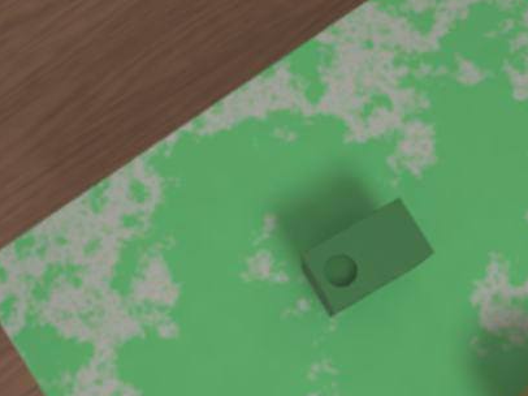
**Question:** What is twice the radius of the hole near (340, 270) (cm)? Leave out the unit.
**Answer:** 2.4

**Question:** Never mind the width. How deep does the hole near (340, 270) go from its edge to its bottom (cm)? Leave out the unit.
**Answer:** 0.8

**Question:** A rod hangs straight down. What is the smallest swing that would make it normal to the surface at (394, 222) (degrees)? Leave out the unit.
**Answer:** 0

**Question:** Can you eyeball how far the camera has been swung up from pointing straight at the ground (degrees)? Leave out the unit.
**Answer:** 15

